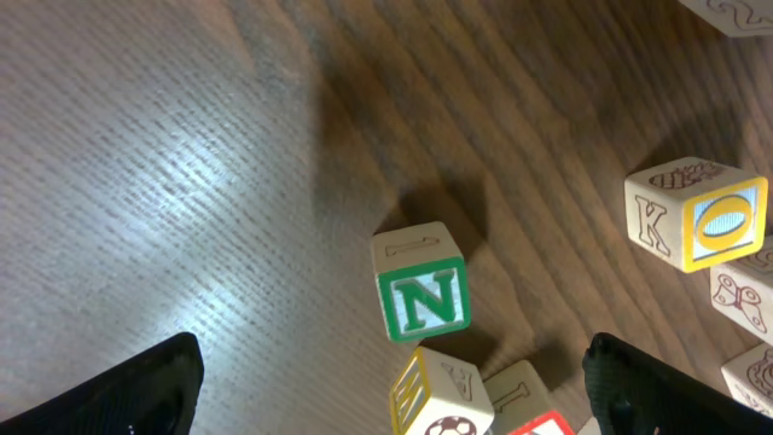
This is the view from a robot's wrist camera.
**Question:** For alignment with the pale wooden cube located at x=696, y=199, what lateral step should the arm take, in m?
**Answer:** Right by 0.102 meters.

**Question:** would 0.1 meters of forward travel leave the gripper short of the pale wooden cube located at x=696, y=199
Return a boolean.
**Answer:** False

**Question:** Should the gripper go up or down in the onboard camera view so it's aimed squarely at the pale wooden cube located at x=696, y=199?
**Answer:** Up.

